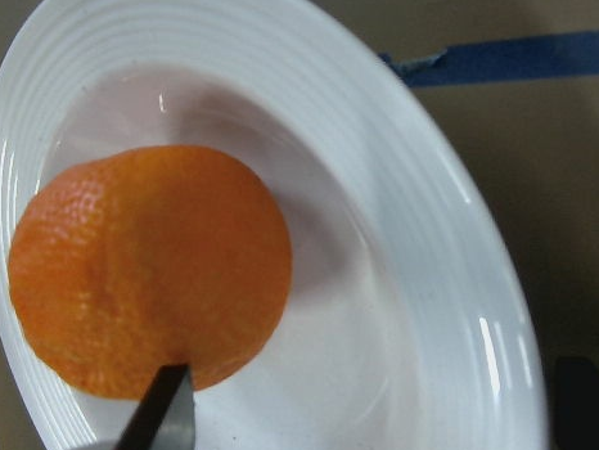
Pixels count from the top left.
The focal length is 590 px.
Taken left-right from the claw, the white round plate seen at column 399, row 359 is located 0.7 cm to the right.
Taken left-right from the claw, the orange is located 5.3 cm to the left.
